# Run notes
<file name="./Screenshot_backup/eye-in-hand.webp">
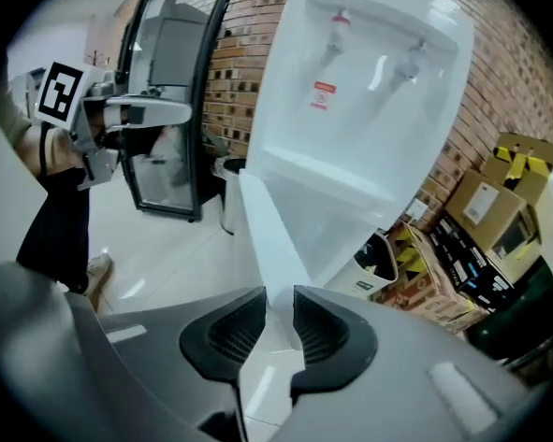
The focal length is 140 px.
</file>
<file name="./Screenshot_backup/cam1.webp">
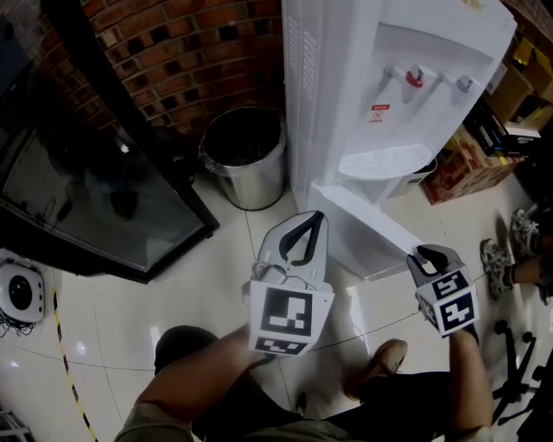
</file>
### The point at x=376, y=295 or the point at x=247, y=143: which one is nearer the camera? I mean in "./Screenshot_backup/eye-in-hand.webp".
the point at x=376, y=295

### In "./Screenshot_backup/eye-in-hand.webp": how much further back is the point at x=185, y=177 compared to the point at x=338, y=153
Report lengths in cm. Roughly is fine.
30 cm

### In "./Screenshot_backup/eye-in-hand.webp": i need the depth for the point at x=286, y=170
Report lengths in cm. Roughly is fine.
23 cm

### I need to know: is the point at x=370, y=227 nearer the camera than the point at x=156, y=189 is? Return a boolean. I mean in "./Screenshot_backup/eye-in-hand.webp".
true

